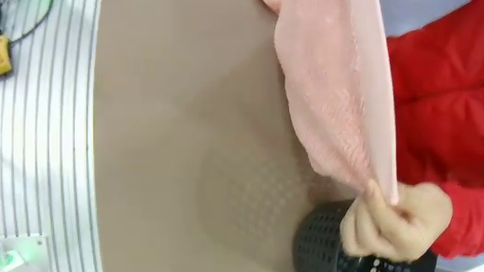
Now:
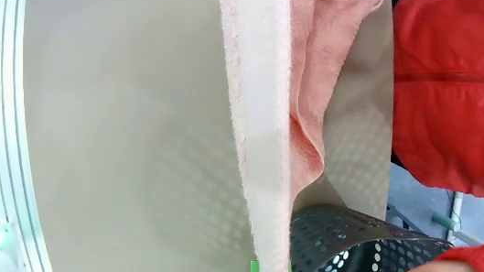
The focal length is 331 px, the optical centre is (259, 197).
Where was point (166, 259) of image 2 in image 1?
[211, 253]
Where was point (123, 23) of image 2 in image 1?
[181, 57]
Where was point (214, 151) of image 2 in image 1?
[251, 160]
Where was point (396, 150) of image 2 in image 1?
hidden
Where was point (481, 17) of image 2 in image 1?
[434, 51]
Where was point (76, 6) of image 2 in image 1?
[143, 40]
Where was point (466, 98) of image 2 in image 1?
[430, 107]
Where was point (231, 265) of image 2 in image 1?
[265, 258]
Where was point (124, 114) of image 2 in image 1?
[182, 128]
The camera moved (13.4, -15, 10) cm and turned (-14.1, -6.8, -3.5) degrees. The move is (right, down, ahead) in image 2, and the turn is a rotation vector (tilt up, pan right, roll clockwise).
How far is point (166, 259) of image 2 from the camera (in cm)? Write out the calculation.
Same point in image 1: (211, 253)
Lens distortion: small
Without the rotation = (211, 253) rotated by (14.1, 6.8, 3.5) degrees = (250, 169)
Disparity in y = 169 - 259 = -90 px
Pixels from centre = 169 - 197 = -28 px
Depth = (focal length · move down - pixels from centre · move ahead) / disparity = (331 · (-15) - (-28) · 10) / (-90) = (-4965 - (-280)) / (-90) = -4685 / (-90) = 52.1 cm
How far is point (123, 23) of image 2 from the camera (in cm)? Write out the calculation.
Same point in image 1: (181, 57)
Lens distortion: too large to triangulate
Estimated depth ≈ 39.9 cm
